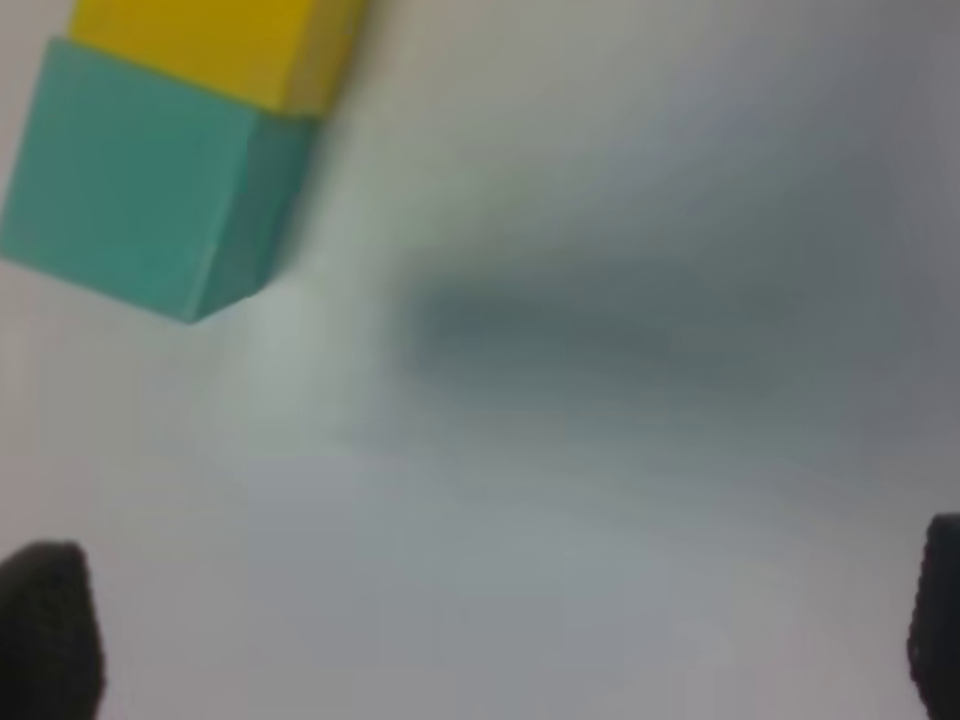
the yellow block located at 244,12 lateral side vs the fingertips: left
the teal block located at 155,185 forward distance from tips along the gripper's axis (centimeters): 7.9
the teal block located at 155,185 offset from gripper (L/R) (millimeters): left: 55
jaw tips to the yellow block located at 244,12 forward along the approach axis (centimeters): 8.5
